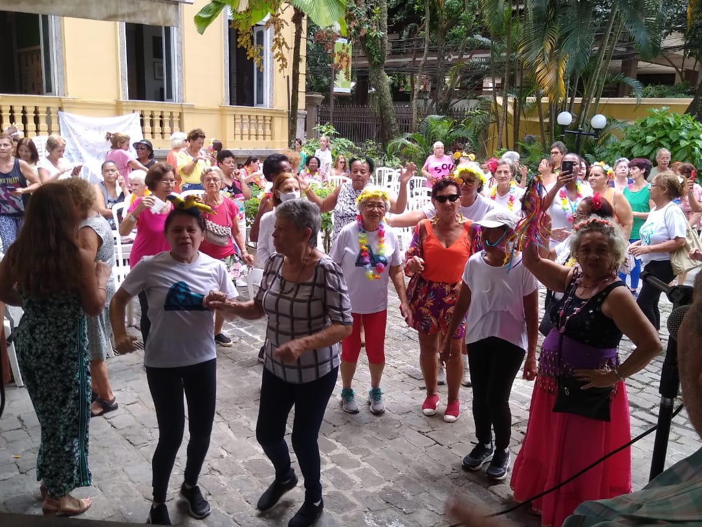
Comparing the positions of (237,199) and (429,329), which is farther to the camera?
(237,199)

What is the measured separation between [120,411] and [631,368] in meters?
3.71

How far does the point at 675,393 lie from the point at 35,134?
44.3ft

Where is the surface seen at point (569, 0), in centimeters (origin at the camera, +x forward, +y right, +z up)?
(1385, 487, 586)

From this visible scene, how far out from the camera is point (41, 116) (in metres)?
13.0

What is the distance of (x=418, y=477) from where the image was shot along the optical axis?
4096 mm

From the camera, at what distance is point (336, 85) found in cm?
2359

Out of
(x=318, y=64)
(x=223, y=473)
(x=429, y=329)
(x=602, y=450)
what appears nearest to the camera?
(x=602, y=450)

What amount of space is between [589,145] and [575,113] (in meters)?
2.44

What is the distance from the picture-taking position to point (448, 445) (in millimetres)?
4552

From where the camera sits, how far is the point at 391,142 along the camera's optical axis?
1790 cm

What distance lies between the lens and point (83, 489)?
12.8 feet

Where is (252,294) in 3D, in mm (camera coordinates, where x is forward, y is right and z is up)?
(7733, -1207, -375)

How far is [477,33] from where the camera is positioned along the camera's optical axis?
21.9 m

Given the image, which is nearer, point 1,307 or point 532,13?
point 1,307

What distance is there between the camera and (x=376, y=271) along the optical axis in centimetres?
487

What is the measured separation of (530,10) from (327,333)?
1276 centimetres

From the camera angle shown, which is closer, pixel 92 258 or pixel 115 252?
pixel 92 258

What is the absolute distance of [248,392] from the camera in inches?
212

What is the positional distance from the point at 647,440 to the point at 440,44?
18.1 m

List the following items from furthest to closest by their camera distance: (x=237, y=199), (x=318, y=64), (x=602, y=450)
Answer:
(x=318, y=64), (x=237, y=199), (x=602, y=450)

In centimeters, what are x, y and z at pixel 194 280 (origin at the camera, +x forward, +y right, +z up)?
(352, -87, -9)

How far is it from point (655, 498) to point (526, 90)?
54.1 feet
